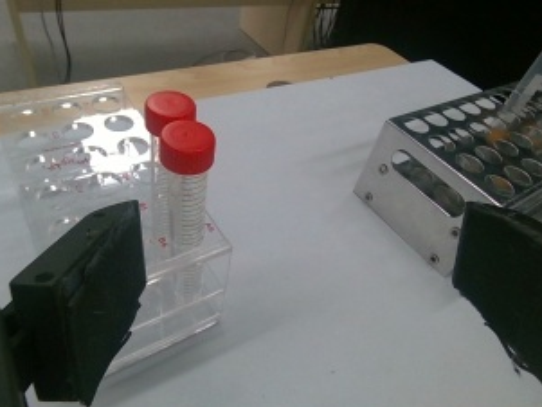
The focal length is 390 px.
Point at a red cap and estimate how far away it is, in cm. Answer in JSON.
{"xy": [188, 141], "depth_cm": 14.3}
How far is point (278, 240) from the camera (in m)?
0.285
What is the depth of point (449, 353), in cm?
24.3
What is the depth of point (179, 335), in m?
0.217
